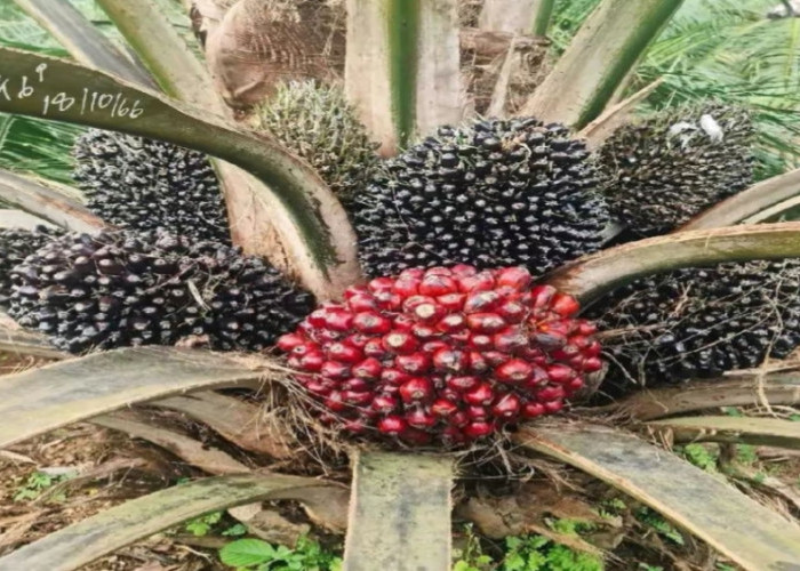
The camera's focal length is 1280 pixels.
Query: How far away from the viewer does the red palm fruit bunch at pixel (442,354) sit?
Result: 1.54 m.
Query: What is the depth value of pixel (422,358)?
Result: 1.55 m.
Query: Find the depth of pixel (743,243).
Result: 1.49 m.
